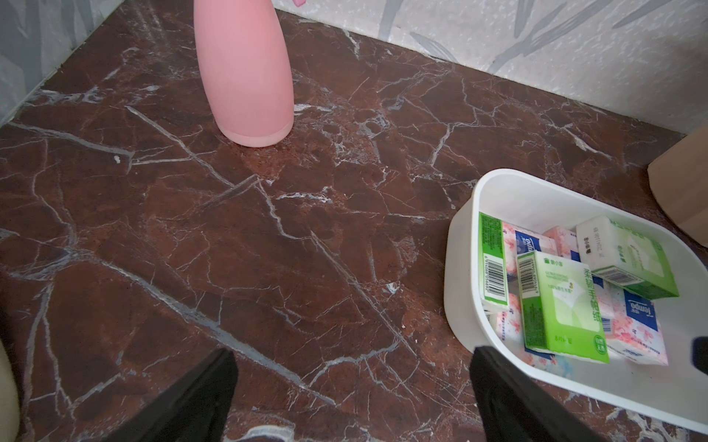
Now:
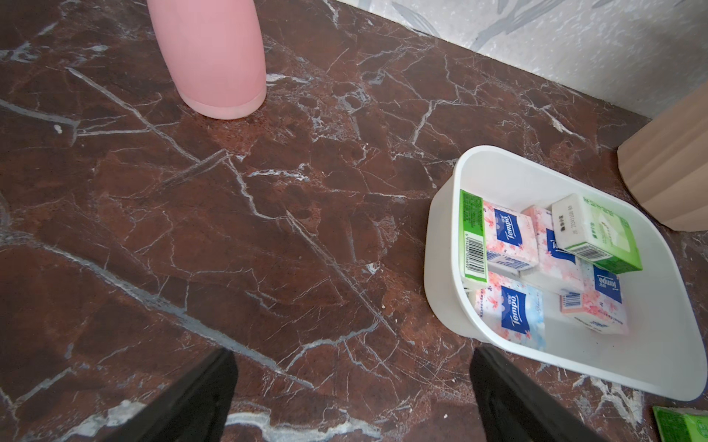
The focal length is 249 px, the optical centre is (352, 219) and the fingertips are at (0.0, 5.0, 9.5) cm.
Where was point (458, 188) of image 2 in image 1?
[477, 209]
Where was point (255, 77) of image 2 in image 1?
[284, 107]
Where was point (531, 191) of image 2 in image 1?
[553, 213]
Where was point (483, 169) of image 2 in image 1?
[502, 192]
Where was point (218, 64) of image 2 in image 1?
[253, 100]
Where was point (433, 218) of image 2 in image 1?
[452, 239]
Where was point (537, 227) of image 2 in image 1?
[561, 248]
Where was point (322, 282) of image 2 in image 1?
[343, 301]
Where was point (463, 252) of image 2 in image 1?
[482, 274]
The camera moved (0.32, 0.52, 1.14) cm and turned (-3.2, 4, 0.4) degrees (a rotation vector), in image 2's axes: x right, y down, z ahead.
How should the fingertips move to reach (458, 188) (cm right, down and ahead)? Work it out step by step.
In image 1: (477, 209)
Lens distortion: small
Without the rotation = (477, 209) rotated by (3.2, -4, -0.4) degrees = (456, 195)
Shift in y = 195 − 188 = 7 px, too small to triangulate
Depth ≈ 20.2 cm
Right of the camera = (x − centre x) × depth ÷ focal length = (458 − 352) × 20.2 ÷ 249 = 8.6 cm
Down from the camera = (y − centre y) × depth ÷ focal length = (188 − 219) × 20.2 ÷ 249 = -2.5 cm
From the fingertips = (right, down, depth) − fingertips = (8.6, -2.5, 20.2) − (0.0, 5.0, 9.5) = (8.6, -7.5, 10.7) cm
Between the fingers? no
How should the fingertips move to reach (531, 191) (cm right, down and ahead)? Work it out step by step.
In image 1: (553, 213)
Lens distortion: small
Without the rotation = (553, 213) rotated by (3.2, -4, -0.4) degrees = (526, 198)
Shift in y = 198 − 191 = 7 px, too small to triangulate
Depth ≈ 26.4 cm
Right of the camera ≈ 19.0 cm
Down from the camera ≈ -2.8 cm
From the fingertips = (right, down, depth) − fingertips = (19.0, -2.8, 26.4) − (0.0, 5.0, 9.5) = (19.0, -7.8, 16.9) cm
Between the fingers? no
